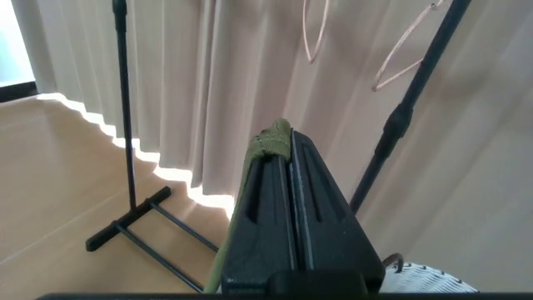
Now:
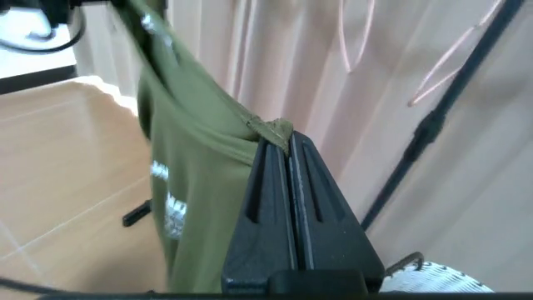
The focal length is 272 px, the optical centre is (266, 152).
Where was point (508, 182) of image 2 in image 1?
[479, 175]
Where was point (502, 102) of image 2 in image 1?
[466, 97]
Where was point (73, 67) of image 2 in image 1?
[33, 84]
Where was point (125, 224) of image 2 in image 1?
[89, 249]
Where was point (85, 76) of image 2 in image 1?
[46, 93]
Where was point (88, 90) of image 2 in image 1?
[51, 107]
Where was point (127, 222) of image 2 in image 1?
[92, 247]
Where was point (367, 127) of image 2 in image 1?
[340, 129]
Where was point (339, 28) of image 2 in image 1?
[305, 30]
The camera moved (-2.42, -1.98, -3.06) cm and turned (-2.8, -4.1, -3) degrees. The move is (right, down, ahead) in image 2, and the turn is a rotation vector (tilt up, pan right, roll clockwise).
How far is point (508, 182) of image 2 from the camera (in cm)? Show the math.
Match in image 1: (479, 175)
Lens distortion: small
Without the rotation = (479, 175) rotated by (2.8, 4.1, 3) degrees = (510, 175)
Parallax in y = 175 - 182 = -7 px, too small to triangulate
Estimated depth ≈ 71.2 cm
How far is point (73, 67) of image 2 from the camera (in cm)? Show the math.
Match in image 1: (33, 84)
Lens distortion: small
Without the rotation = (33, 84) rotated by (2.8, 4.1, 3) degrees = (66, 63)
Parallax in x = 66 - 73 = -7 px, too small to triangulate
Estimated depth ≈ 162.2 cm
